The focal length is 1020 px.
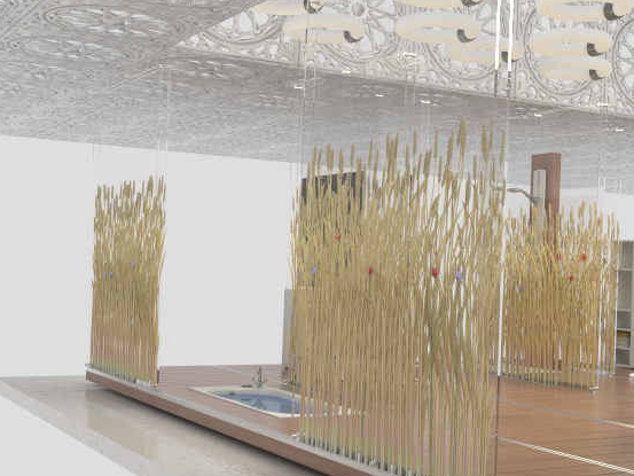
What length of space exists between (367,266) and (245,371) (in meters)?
4.81

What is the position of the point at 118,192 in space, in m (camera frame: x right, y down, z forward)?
(-1.75, -0.40, 9.04)

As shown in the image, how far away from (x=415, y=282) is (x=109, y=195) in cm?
501

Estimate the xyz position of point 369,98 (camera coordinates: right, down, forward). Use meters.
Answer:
(0.28, -0.73, 5.35)

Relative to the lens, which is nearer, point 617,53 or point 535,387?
point 535,387

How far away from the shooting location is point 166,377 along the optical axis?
29.7ft

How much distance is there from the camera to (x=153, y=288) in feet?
26.8

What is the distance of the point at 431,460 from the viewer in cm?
471

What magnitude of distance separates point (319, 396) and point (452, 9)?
225cm

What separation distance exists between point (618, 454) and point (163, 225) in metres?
4.07

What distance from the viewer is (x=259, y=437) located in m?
6.37

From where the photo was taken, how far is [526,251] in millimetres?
9867

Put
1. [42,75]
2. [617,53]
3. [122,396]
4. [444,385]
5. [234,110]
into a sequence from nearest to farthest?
[444,385], [122,396], [42,75], [617,53], [234,110]

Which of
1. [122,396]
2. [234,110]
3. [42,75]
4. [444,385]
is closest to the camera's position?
[444,385]

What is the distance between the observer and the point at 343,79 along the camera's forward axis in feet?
18.4

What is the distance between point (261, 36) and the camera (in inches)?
352

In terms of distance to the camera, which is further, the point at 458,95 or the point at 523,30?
the point at 523,30

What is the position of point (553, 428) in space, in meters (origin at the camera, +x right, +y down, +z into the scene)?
(1.59, 1.28, 6.76)

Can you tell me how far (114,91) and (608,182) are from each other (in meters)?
5.15

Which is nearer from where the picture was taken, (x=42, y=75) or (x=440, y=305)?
(x=440, y=305)

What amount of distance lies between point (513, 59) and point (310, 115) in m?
3.95

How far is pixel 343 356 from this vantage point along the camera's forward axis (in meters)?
5.47

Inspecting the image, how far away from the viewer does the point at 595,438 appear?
6375mm
